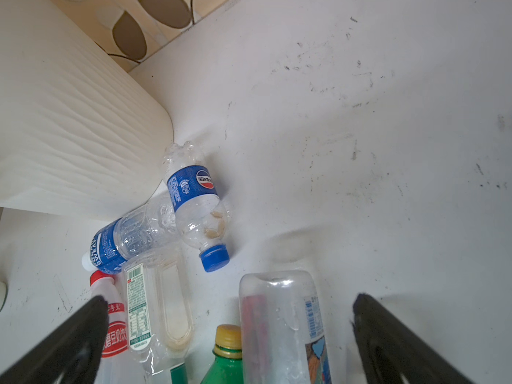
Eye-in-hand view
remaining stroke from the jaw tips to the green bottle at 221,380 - 2 inches
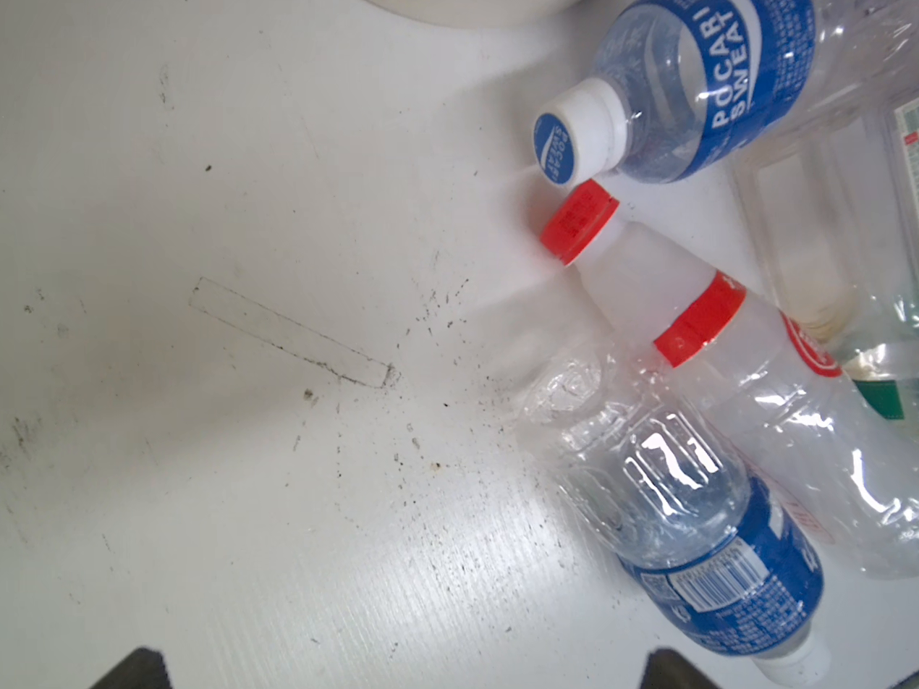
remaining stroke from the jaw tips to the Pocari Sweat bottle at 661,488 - 3 inches
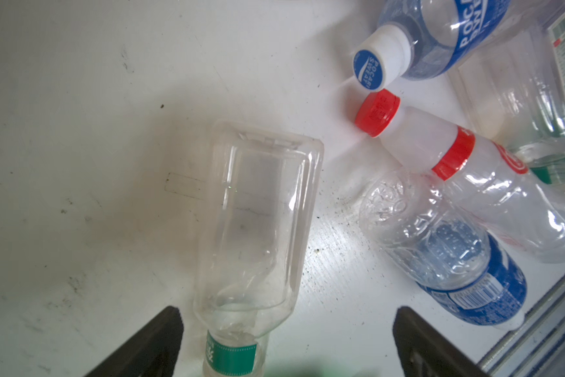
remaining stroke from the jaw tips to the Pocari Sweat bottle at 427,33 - 4 inches
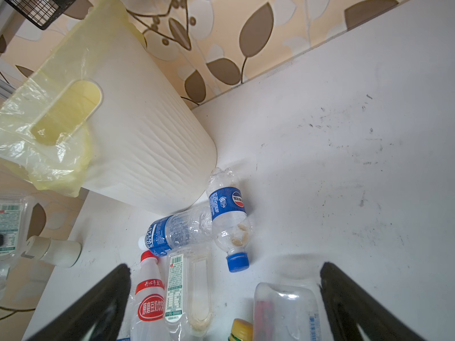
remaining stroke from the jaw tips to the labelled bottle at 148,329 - 3 inches
